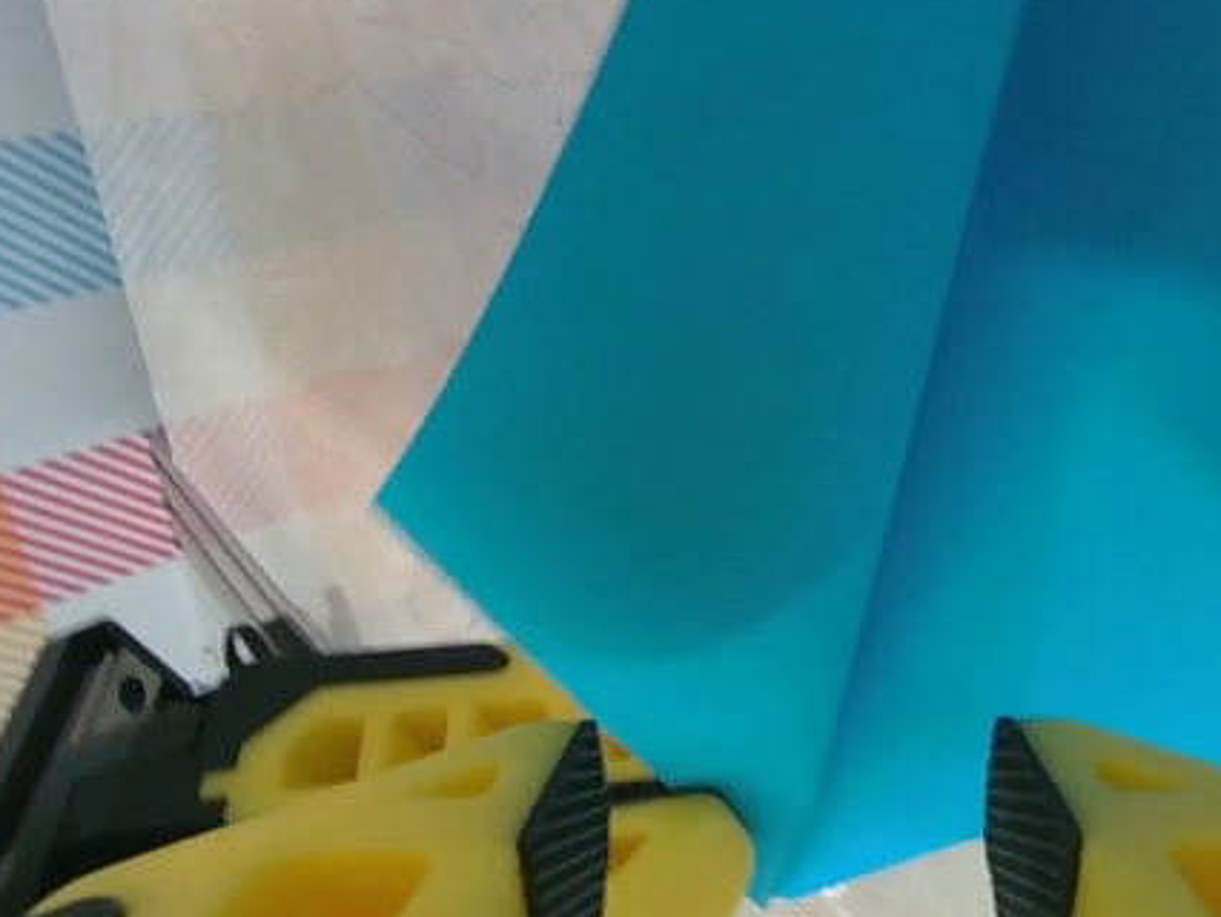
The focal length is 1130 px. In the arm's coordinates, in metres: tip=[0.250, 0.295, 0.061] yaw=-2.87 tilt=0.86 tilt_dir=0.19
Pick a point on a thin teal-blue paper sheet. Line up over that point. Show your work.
Thin teal-blue paper sheet: at (1107, 273)
Spot straight below the gripper: (1113, 569)
Offset right in the picture ≈ -0.004 m
Offset up in the picture ≈ 0.032 m
Picture right, in the arm's axes = (cos(yaw), sin(yaw)) = (cos(-2.87), sin(-2.87)) = (-0.963, -0.268)
Picture up, in the arm's axes = (-sin(yaw), cos(yaw)) = (0.268, -0.963)
Move = offset right × picture right + offset up × picture up = -0.004 × (-0.963, -0.268) + 0.032 × (0.268, -0.963) = (0.012, -0.030) m
Target = tip + move = (0.250, 0.295) + (0.012, -0.030) = (0.262, 0.265) m
Distance to move = √(0.012² + (-0.030)²) = 0.032 m
Lined up to begin with (within 0.02 m)? 0.032 ≥ 0.02, so no
